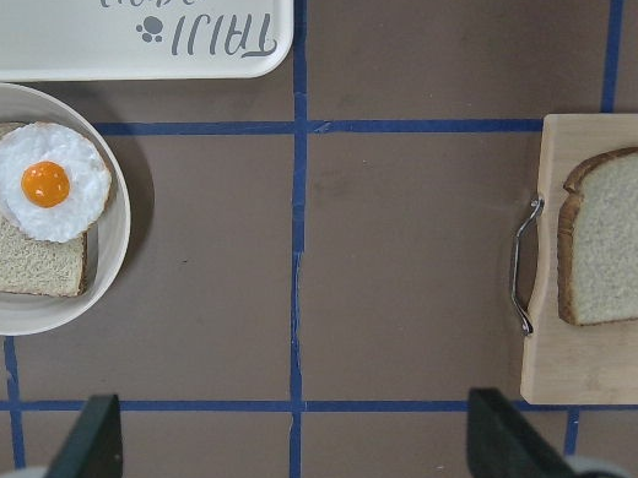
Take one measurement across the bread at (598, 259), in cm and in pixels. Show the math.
Physical span ≈ 13.1 cm
Opposite edges: (598, 156), (598, 322)
Apparent span = 322 - 156 = 166 px
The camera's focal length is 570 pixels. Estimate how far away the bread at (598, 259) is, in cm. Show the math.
Depth = focal length · physical span / apparent span = 570 · 13.1 / 166 = 45.0 cm
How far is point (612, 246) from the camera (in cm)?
43.3
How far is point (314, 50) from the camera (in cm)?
43.7
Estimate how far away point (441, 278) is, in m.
0.47
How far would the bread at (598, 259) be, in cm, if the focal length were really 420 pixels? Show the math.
Depth = focal length · physical span / apparent span = 420 · 13.1 / 166 = 33.1 cm
